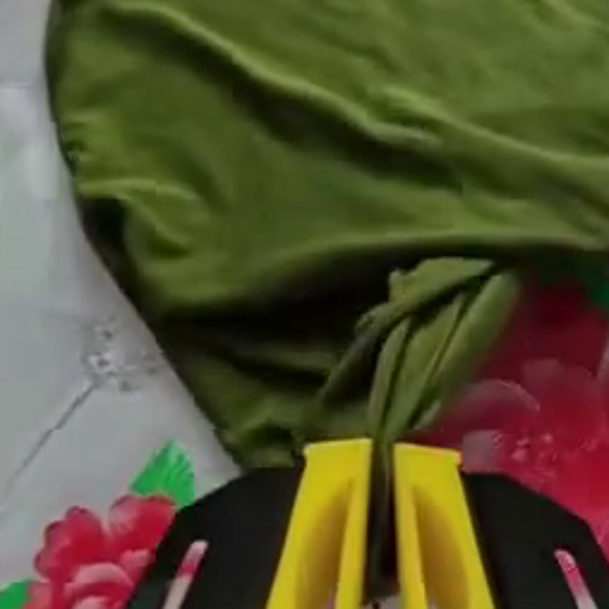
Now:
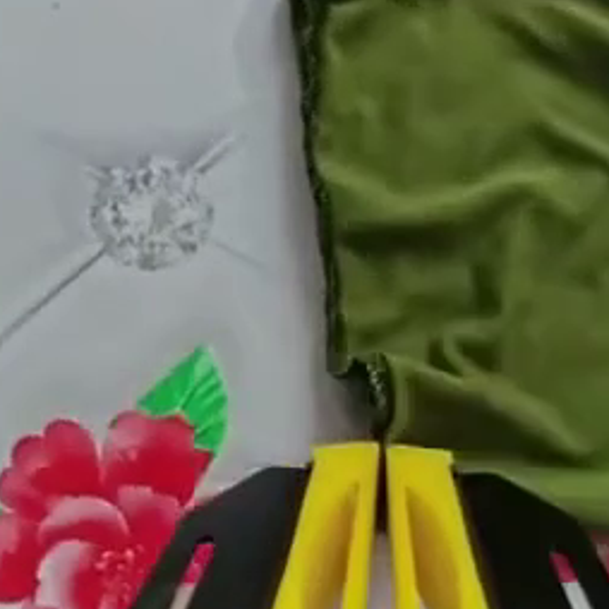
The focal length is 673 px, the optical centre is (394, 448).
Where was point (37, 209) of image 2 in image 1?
[45, 364]
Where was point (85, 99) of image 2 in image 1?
[69, 282]
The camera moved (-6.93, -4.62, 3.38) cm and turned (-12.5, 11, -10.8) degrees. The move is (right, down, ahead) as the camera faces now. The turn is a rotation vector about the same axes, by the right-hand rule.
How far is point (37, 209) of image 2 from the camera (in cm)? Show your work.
Match in image 1: (45, 364)
Lens distortion: too large to triangulate
Estimated depth: about 17.3 cm
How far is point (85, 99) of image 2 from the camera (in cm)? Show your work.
Match in image 1: (69, 282)
Lens distortion: too large to triangulate
Estimated depth: about 17.5 cm
